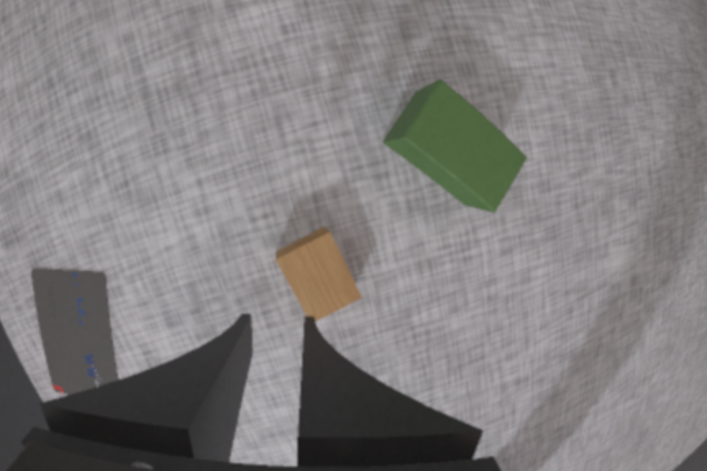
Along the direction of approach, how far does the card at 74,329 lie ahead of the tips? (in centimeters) 5.5 centimeters
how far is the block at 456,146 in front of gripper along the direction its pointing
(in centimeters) 4.3 centimeters
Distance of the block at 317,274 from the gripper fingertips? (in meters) 0.053 meters
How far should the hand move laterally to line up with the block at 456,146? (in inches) right 2.9 inches
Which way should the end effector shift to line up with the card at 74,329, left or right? left
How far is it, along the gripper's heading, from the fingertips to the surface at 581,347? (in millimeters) 85 millimeters
